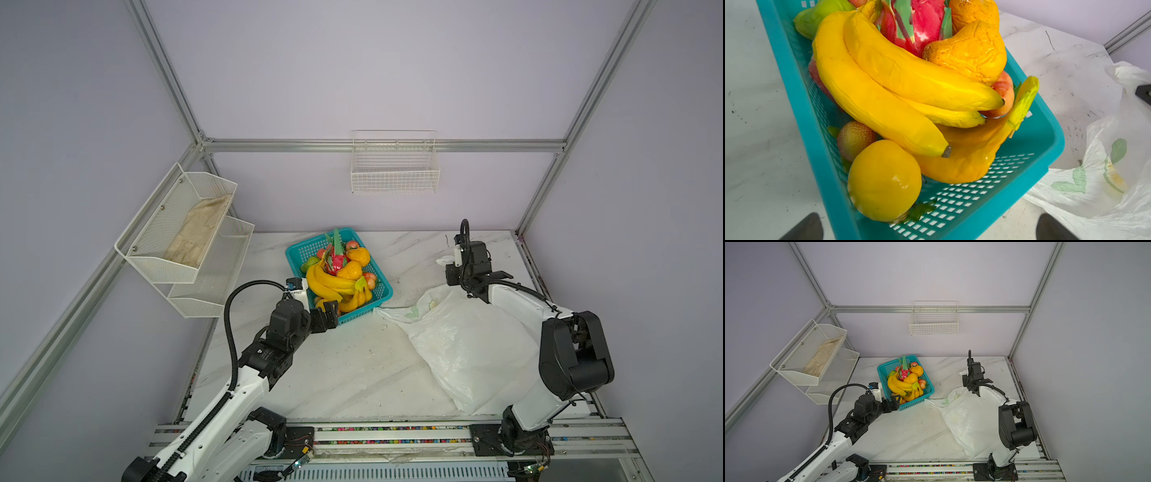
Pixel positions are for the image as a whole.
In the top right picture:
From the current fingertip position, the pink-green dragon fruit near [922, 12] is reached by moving 0.007 meters to the left, 0.068 meters up and 0.179 meters forward.
